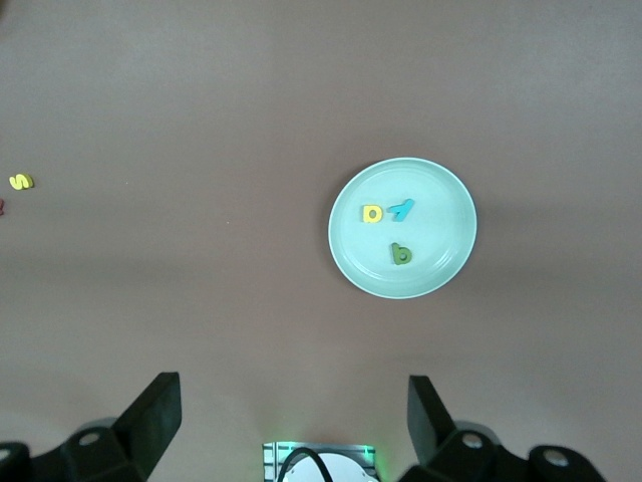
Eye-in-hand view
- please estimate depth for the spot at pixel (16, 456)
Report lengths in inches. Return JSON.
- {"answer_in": 3.8}
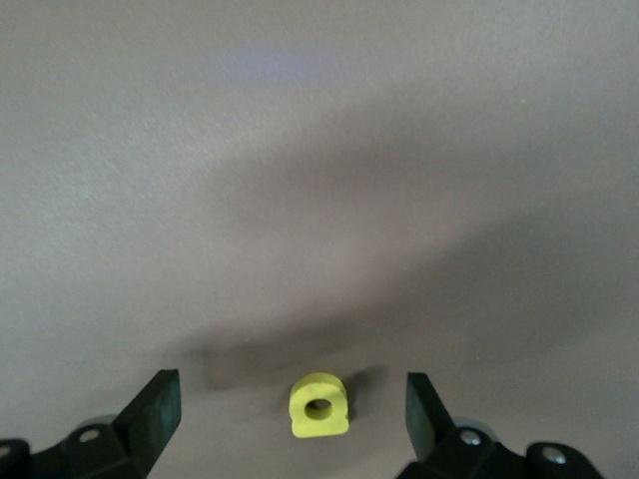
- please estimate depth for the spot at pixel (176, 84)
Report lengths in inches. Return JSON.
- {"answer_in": 5.5}
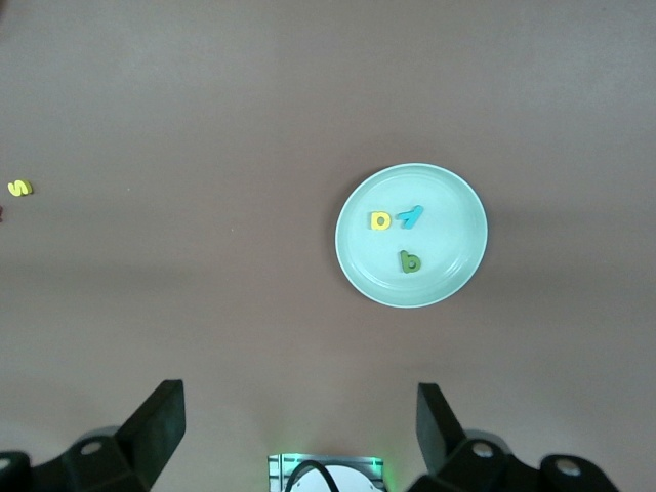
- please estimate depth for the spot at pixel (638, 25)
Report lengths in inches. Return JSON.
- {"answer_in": 17.8}
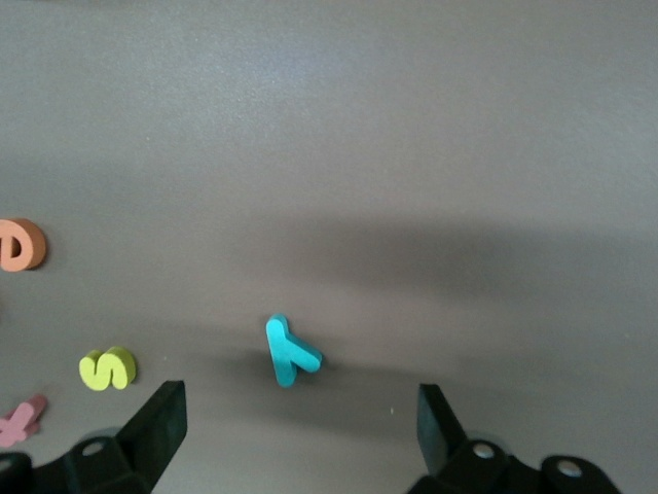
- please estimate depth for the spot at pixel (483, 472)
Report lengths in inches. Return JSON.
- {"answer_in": 3.8}
